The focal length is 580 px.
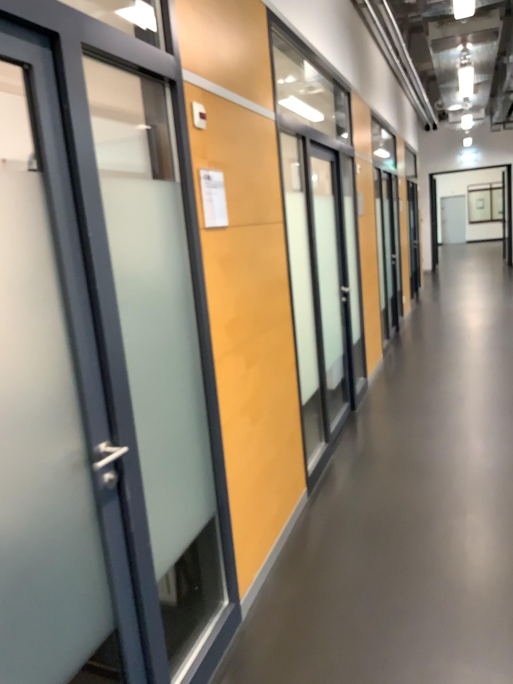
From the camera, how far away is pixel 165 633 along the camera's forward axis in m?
2.30

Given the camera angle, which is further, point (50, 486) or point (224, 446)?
point (224, 446)

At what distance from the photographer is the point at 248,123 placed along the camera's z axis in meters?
2.61

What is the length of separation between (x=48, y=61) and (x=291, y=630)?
211 centimetres

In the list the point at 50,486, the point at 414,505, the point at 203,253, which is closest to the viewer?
the point at 50,486

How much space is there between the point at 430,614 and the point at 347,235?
2.84 m

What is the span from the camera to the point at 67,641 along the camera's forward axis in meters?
1.42

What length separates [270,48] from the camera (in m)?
3.05

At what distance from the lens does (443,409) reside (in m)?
4.52

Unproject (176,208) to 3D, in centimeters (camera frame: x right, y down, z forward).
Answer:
(-27, -44, 199)

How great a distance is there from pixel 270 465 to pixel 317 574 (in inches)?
20.8

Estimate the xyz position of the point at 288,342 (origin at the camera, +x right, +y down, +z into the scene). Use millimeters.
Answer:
(174, 39, 3023)

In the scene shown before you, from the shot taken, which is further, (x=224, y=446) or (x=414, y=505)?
(x=414, y=505)

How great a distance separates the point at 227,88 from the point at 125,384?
4.62ft

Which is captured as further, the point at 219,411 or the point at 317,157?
the point at 317,157

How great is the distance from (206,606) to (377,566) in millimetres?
804

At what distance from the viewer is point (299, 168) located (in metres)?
3.47

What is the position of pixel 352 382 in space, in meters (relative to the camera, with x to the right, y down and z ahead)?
(0.79, 0.39, 4.68)

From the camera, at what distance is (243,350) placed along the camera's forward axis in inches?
97.7

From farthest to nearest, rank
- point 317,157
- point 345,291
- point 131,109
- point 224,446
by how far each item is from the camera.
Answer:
point 345,291, point 317,157, point 131,109, point 224,446

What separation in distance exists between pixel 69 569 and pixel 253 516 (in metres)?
1.22

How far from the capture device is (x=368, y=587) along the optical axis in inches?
97.5

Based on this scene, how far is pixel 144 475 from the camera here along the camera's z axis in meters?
1.73
